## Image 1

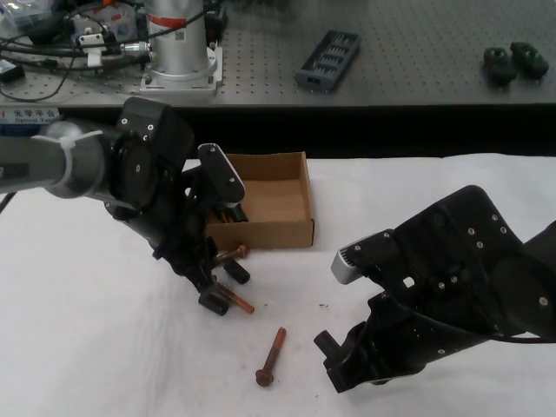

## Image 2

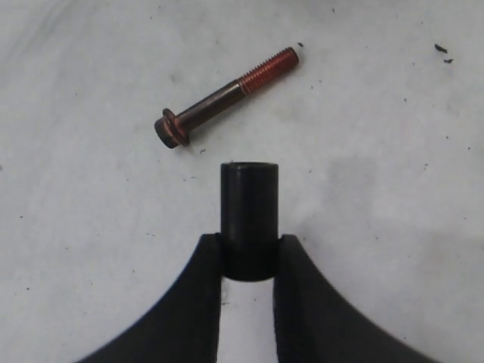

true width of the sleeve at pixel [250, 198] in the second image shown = 1.8 centimetres
